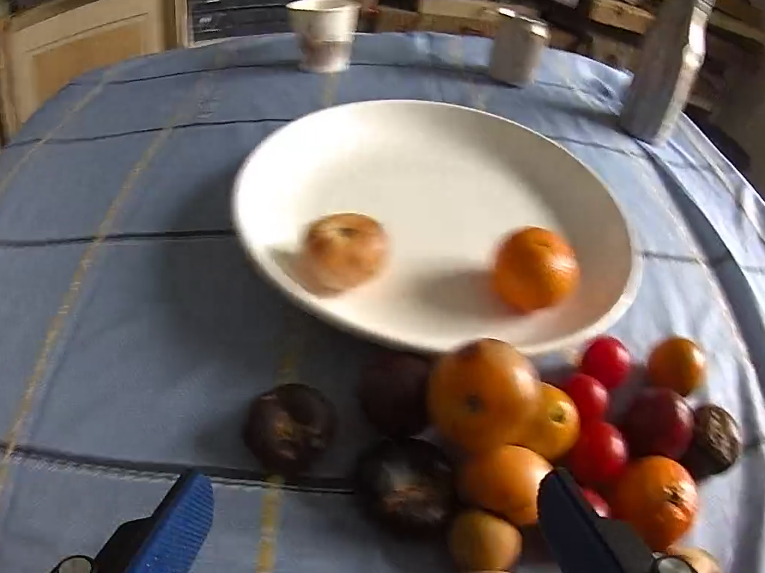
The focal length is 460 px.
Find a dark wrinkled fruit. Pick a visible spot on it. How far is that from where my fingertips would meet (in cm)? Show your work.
Where the fingertips would meet: at (373, 474), depth ~ 13.1 cm
Dark wrinkled fruit: at (291, 420), depth ~ 19.6 cm
Forward = object depth - fingertip depth = 19.6 - 13.1 = 6.5 cm
Right of the fingertips ~ -3.6 cm
Down from the fingertips ~ -0.7 cm
Straight-line distance = sqrt(forward**2 + right**2 + down**2) = sqrt(6.5**2 + (-3.6)**2 + (-0.7)**2) = 7.5 cm
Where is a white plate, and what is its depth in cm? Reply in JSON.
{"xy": [449, 180], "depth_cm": 32.1}
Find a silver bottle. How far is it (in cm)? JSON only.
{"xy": [669, 62], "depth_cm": 34.4}
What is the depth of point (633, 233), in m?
0.261
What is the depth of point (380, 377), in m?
0.199
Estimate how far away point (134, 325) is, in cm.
24.3
